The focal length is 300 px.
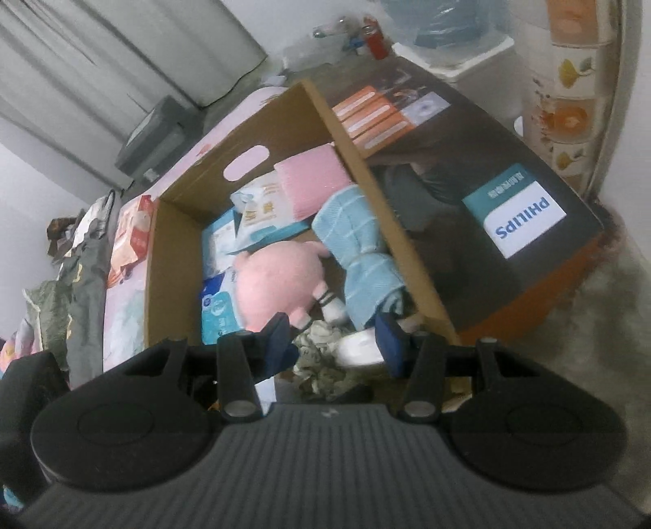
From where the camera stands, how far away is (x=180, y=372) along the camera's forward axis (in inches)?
2.69

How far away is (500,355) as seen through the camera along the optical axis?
0.077 metres

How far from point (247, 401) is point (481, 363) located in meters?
0.062

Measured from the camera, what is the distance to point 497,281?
0.945 ft

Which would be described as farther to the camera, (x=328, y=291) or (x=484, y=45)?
(x=484, y=45)

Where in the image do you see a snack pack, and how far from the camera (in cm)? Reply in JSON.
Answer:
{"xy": [130, 240], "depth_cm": 58.4}

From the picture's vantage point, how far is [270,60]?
6.145ft

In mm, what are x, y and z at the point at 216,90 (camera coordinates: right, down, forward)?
(-914, -1273, 2055)

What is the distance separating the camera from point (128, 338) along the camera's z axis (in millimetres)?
506

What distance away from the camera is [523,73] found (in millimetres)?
361

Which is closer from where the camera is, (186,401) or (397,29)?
(186,401)

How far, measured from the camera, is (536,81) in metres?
0.331

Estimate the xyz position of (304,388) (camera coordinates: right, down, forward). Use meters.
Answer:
(-0.023, 0.118, 0.241)

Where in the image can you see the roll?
(360, 350)

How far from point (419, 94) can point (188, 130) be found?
1838 millimetres

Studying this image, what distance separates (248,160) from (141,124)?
2.160 meters

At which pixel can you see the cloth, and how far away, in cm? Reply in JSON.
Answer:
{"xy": [322, 346], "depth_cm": 25.1}

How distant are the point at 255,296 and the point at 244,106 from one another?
21.83 inches

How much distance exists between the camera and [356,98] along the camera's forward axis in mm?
525

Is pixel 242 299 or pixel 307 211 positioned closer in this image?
pixel 242 299
